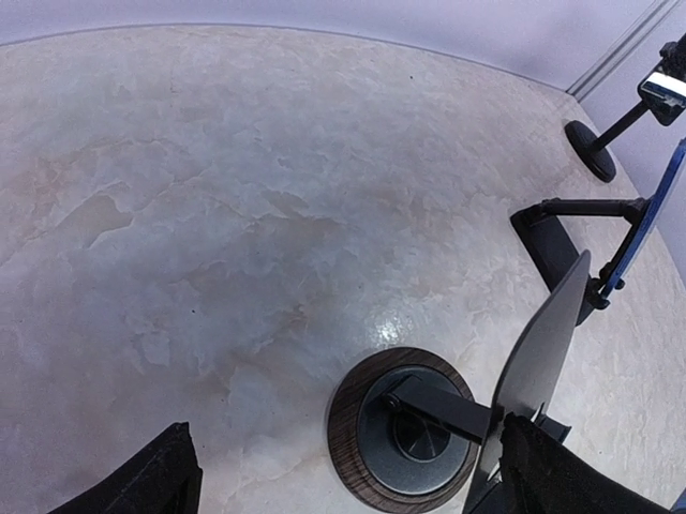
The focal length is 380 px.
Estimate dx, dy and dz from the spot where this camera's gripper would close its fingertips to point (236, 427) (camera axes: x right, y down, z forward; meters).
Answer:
(-0.051, 0.028, 0.064)

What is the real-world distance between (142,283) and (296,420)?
102 mm

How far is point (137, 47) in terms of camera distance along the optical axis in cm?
23.8

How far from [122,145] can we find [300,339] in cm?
15.9

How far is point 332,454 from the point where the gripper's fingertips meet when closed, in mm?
87

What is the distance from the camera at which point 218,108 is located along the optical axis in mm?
239

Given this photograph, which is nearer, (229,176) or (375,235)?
(229,176)

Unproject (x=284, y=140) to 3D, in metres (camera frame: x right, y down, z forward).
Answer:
(-0.041, -0.080, 0.248)

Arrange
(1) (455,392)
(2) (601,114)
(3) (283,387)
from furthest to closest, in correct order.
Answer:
1. (2) (601,114)
2. (1) (455,392)
3. (3) (283,387)

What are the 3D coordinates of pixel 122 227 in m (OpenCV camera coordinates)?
(-0.118, -0.016, 0.178)

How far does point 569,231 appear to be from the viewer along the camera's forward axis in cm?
35.2

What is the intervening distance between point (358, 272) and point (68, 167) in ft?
0.61

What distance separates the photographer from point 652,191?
1.855 feet

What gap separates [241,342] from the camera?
0.584 ft

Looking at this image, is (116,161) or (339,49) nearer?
(116,161)

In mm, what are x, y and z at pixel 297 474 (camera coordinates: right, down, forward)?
(-22, 103, 158)

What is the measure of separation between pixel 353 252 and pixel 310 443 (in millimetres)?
114

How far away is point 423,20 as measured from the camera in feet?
1.32

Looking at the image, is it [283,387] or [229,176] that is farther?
[229,176]

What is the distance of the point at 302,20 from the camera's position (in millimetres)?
354

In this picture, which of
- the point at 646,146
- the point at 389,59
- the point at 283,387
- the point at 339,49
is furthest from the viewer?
the point at 646,146

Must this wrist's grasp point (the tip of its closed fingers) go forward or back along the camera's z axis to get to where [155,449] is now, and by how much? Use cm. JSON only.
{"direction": "back", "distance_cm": 1.9}

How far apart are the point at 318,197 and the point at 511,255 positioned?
0.544ft

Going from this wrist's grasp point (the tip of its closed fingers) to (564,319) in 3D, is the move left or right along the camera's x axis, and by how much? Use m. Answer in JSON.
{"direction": "right", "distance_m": 0.069}

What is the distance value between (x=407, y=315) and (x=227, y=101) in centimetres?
19.1

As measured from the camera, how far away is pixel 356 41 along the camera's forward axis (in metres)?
0.35

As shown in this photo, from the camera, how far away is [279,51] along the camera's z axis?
0.29 metres
